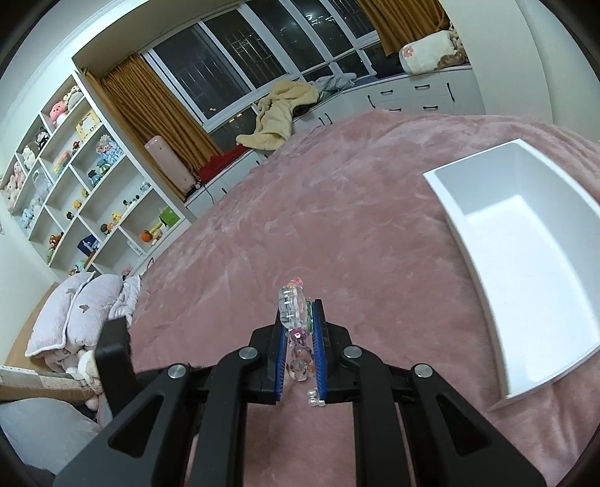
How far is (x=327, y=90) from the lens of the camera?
1805 millimetres

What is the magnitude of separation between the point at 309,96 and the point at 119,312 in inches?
85.59

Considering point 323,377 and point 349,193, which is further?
point 349,193

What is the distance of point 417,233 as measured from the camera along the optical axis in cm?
33.0

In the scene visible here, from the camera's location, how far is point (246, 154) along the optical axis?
166.9cm

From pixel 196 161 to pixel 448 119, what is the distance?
1929mm

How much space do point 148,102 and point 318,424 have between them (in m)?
2.420

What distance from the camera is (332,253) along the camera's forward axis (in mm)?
410

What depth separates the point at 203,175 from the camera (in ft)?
5.721

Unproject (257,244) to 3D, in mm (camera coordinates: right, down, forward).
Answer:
(-102, -11, 549)

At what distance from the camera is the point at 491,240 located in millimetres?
241

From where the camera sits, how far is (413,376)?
0.205 feet

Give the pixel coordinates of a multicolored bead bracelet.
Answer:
(293, 304)

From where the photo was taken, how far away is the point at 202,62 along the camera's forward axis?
5.390 feet

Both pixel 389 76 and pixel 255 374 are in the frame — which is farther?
pixel 389 76

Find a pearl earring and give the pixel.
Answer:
(315, 401)

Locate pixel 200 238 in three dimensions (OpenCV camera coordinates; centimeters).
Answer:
(-45.0, -4.7, 96.9)

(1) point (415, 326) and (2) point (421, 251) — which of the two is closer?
(1) point (415, 326)

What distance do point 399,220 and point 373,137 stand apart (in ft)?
1.317
